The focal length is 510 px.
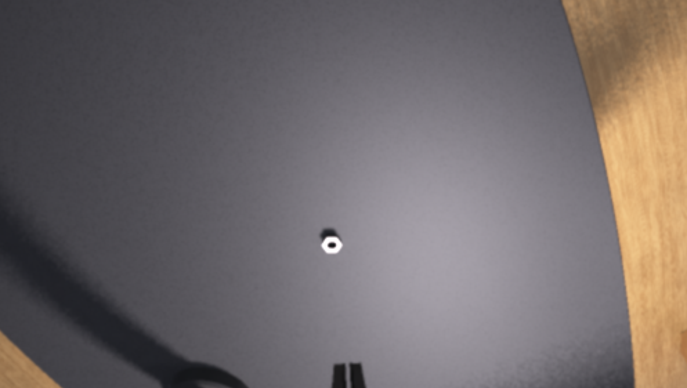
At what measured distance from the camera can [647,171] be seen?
3.565ft

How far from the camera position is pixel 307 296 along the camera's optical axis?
0.424 m

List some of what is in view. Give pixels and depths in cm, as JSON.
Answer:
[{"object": "nut", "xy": [332, 246], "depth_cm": 39.3}]

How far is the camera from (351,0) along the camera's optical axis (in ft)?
0.985

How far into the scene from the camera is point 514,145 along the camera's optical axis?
1.165 ft

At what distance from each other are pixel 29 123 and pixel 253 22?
19.2 centimetres

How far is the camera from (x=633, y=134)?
1.035 meters

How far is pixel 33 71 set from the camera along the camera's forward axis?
0.312 meters

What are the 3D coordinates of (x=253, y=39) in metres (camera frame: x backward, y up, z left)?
(-0.311, 0.099, 0.058)

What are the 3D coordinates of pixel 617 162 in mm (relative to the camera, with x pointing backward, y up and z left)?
(-1071, 75, -643)

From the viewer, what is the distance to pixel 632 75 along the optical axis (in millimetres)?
960

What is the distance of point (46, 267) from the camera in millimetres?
404

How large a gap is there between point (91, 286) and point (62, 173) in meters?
0.117
